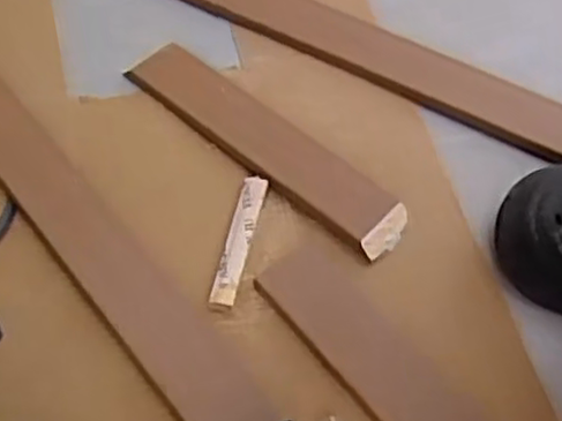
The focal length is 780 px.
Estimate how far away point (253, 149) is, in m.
0.620
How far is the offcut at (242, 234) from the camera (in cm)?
58.2
